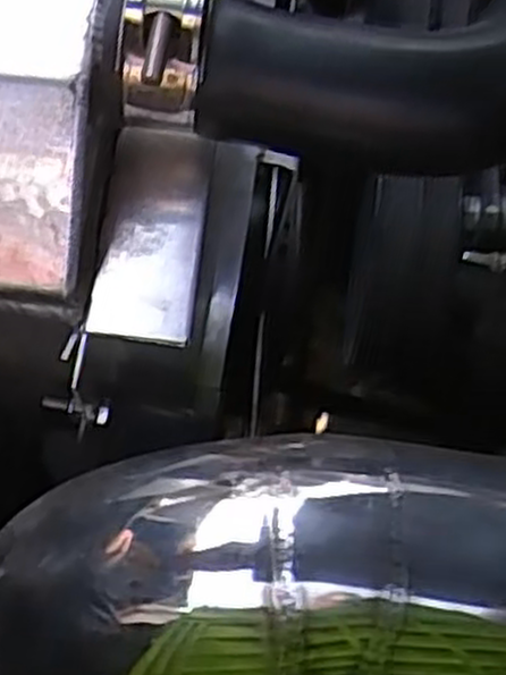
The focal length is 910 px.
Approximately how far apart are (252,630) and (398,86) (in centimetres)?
14.9

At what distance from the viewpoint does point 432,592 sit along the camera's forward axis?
229mm

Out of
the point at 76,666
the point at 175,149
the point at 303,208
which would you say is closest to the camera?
the point at 76,666

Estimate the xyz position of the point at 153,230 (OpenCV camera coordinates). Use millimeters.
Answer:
(-31, -33, 279)

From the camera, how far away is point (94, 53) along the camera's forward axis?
0.773 ft

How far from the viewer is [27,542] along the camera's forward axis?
0.809ft

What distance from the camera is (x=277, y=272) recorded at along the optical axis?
45.5 cm

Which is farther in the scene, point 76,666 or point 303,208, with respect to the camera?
point 303,208

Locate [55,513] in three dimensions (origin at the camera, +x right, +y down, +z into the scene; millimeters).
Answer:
(-52, 46, 245)

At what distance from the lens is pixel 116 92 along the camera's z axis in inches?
9.87

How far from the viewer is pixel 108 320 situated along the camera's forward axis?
265mm

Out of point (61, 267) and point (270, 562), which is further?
point (61, 267)

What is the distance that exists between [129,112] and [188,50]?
1.01 inches

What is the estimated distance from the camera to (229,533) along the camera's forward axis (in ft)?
0.765

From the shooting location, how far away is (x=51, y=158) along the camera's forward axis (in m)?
0.240

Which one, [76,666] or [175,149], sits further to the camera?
[175,149]

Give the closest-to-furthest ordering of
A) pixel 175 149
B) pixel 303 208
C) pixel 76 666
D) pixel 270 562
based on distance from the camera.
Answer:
1. pixel 270 562
2. pixel 76 666
3. pixel 175 149
4. pixel 303 208

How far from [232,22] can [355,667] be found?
0.172 meters

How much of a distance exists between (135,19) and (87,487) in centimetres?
12.5

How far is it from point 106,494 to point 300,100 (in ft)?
0.396

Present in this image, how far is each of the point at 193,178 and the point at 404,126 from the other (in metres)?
0.081

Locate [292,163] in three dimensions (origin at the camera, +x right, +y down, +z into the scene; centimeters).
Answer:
(1.5, -6.6, 33.9)

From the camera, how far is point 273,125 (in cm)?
25.5
